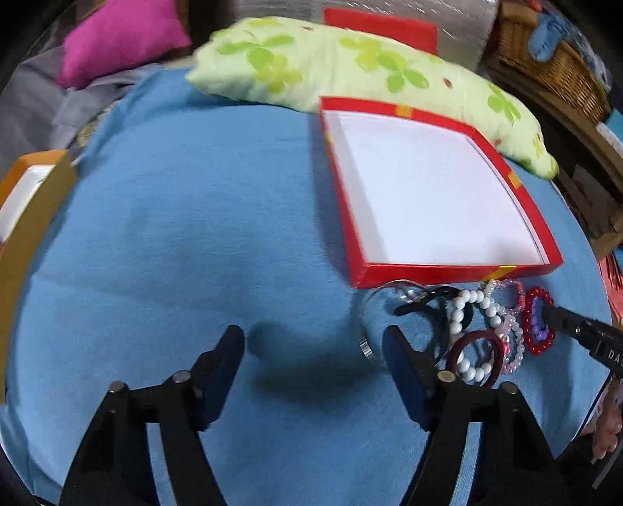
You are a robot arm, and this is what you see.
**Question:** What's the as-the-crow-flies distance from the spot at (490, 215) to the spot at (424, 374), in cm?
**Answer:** 23.0 centimeters

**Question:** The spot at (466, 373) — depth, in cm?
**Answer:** 12.5 centimeters

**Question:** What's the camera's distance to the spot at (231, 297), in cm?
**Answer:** 14.7 centimeters

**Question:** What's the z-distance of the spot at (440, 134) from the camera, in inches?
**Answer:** 11.4 inches

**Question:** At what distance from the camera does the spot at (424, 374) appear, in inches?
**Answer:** 3.0 inches

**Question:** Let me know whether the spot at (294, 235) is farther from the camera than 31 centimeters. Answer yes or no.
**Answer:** no

